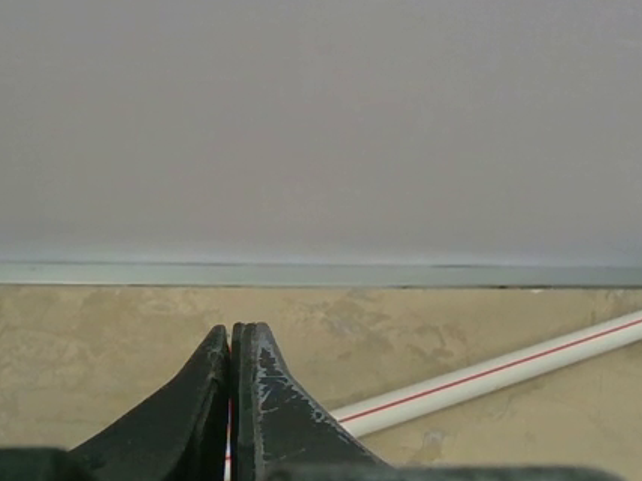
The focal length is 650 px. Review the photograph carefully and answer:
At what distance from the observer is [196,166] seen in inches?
19.29

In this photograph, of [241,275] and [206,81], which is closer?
[206,81]

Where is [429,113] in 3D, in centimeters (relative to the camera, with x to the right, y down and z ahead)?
(7.8, -9.3, 47.6)

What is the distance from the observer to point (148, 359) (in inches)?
20.37

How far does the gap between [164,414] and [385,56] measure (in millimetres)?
375

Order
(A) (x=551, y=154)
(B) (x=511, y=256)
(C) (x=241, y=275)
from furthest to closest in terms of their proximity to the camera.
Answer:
(B) (x=511, y=256)
(C) (x=241, y=275)
(A) (x=551, y=154)

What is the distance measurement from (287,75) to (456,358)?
29.5 centimetres

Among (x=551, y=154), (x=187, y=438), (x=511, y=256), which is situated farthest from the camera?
(x=511, y=256)

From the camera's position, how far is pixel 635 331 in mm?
612

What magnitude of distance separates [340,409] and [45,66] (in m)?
0.333

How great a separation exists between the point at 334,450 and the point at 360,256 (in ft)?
1.757

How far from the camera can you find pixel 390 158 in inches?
20.15

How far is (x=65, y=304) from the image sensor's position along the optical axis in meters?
0.530

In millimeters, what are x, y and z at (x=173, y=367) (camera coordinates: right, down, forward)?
(-120, 103, 519)

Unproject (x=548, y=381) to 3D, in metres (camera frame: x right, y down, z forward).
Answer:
(0.198, 0.123, 0.583)

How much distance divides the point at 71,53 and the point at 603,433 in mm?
515

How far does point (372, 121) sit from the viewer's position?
1.562ft

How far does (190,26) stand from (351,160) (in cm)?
17.0

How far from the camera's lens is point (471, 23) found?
0.415m

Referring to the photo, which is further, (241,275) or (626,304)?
(626,304)

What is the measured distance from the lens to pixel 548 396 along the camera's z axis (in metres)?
0.574

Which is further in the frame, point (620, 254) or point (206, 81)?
point (620, 254)

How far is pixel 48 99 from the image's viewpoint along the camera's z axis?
16.53 inches
